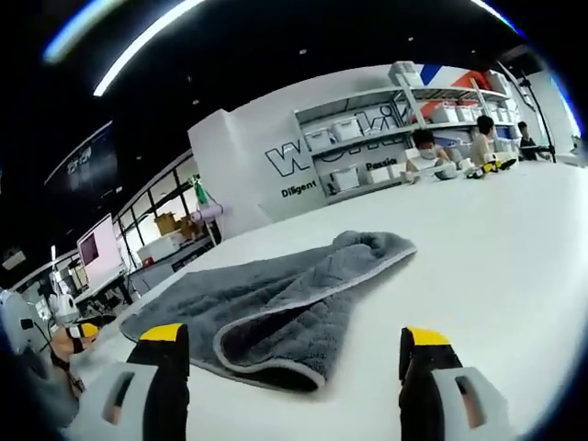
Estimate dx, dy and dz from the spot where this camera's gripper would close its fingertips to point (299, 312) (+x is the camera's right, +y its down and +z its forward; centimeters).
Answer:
(-0.7, 1.7, 5.0)

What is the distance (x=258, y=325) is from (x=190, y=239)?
2830mm

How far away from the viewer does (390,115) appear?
2.168 m

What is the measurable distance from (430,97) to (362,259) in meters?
3.264

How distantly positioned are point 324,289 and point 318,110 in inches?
95.96

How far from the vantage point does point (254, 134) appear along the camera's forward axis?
2554 millimetres

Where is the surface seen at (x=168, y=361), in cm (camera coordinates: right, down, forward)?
(-5.6, 5.4, 5.8)

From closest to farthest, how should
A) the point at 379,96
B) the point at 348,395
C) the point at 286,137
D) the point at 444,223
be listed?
the point at 348,395
the point at 444,223
the point at 379,96
the point at 286,137

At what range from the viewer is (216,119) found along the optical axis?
2.373 metres

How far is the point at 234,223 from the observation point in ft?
9.168

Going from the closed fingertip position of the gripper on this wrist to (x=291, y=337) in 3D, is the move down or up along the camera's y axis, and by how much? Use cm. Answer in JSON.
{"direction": "down", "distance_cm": 2.9}

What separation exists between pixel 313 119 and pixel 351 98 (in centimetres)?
63.3

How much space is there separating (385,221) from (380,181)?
184.8 centimetres

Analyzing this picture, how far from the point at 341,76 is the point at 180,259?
11.154ft

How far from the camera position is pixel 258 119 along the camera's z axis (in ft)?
8.155

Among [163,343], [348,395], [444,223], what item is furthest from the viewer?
[444,223]

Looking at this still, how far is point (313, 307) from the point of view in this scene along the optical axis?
0.177 m

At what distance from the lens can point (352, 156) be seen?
8.045 ft

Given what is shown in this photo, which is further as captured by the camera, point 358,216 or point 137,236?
point 137,236

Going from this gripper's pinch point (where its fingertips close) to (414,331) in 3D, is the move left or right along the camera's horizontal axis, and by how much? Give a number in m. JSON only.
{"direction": "right", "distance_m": 0.053}

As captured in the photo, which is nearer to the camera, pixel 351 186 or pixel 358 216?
pixel 358 216

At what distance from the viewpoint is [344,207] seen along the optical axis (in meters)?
0.876

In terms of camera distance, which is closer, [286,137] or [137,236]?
[286,137]

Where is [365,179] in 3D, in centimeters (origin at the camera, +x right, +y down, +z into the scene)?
(95.0, -78.8, 244.1)

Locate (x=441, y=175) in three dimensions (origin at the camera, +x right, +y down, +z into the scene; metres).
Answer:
(0.721, -0.304, 0.724)

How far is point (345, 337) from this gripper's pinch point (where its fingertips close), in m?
0.062

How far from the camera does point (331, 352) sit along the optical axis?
0.413ft
